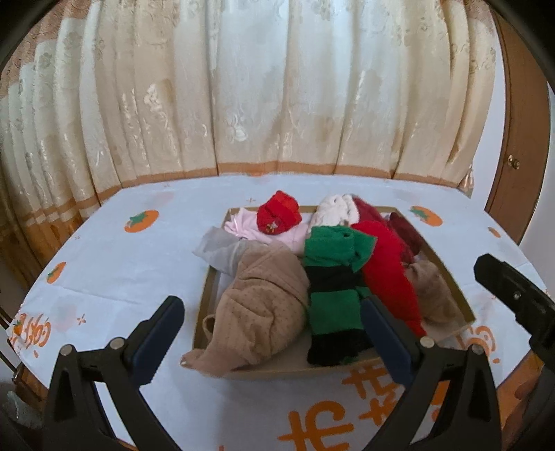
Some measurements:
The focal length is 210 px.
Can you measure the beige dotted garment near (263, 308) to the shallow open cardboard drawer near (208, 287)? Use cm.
roughly 8.3 centimeters
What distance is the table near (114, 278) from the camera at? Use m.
Approximately 0.249 meters.
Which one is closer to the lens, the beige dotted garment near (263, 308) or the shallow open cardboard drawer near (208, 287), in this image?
The beige dotted garment is closer.
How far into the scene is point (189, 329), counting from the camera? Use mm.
198 millimeters from the camera.
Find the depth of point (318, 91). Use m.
That's 0.407 meters.
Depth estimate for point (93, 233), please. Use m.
Around 0.350 meters.
